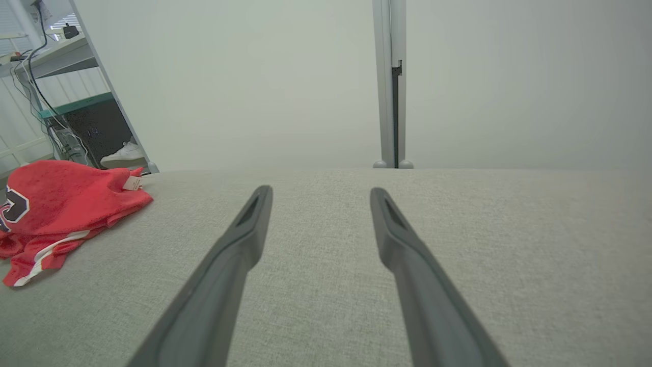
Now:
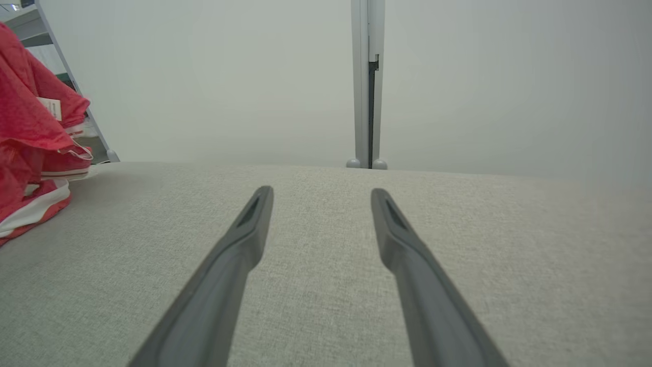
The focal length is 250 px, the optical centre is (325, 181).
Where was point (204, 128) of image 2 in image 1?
[237, 138]
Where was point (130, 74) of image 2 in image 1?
[170, 92]
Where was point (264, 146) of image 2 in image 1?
[293, 152]
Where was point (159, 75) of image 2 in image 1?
[196, 92]
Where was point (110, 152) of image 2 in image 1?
[150, 164]
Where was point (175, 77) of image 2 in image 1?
[211, 92]
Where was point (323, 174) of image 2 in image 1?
[356, 174]
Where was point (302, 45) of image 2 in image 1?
[328, 56]
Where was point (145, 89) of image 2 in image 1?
[184, 105]
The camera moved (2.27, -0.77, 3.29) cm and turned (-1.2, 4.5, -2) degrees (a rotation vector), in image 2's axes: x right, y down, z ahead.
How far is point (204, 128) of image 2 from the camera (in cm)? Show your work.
Match in image 1: (237, 138)
Lens distortion: small
Without the rotation = (237, 138) rotated by (1.2, -4.5, 2) degrees = (216, 128)
Shift in x = 216 - 204 = 12 px
Pixels from centre = 216 - 325 = -109 px
Depth = (focal length · move right - pixels from centre · move ahead) / shift = (250 · 2.27 - (-109) · 3.29) / 12 = (567.5 - (-358.61)) / 12 = 926.11 / 12 = 77.2 cm
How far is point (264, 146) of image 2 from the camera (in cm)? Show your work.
Match in image 1: (293, 152)
Lens distortion: small
Without the rotation = (293, 152) rotated by (1.2, -4.5, 2) degrees = (274, 145)
Shift in x = 274 - 264 = 10 px
Pixels from centre = 274 - 325 = -51 px
Depth = (focal length · move right - pixels from centre · move ahead) / shift = (250 · 2.27 - (-51) · 3.29) / 10 = (567.5 - (-167.79)) / 10 = 735.29 / 10 = 73.5 cm
